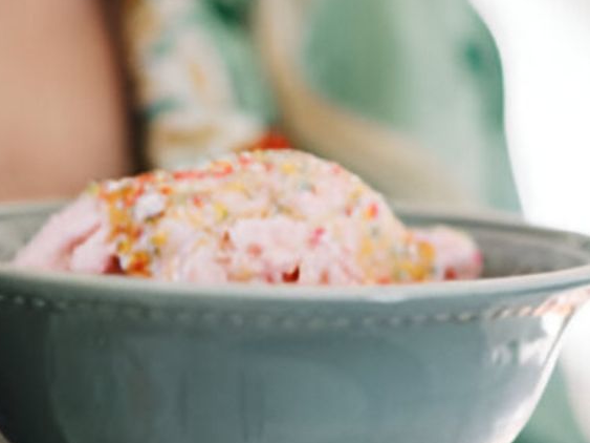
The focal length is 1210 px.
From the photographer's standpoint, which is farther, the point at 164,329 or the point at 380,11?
the point at 380,11

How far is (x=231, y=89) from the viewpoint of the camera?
80 centimetres

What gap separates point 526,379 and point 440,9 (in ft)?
1.83

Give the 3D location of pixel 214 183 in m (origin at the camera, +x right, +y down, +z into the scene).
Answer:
(-0.03, -0.01, 0.46)

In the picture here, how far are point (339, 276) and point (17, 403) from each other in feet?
0.40

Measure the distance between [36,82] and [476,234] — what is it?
39cm

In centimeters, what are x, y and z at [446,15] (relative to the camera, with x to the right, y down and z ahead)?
(12, -16, 94)

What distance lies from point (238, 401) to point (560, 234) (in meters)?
0.17

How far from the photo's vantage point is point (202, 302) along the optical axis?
35cm

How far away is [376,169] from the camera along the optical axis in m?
0.85

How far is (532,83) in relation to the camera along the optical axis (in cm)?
125

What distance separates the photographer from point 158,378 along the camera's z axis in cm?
37

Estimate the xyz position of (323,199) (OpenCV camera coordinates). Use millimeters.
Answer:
(11, -8, 465)

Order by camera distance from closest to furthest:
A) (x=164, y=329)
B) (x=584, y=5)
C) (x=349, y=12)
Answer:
(x=164, y=329), (x=349, y=12), (x=584, y=5)

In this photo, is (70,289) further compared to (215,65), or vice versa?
(215,65)

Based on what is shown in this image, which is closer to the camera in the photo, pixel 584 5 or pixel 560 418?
pixel 560 418

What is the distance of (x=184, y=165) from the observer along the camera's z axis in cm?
76

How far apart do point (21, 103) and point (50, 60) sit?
41 millimetres

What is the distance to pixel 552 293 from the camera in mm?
385

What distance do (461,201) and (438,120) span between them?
0.06 metres

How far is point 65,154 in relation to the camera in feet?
2.57

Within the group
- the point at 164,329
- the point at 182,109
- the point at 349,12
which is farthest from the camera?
the point at 349,12

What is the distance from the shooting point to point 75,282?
0.36m
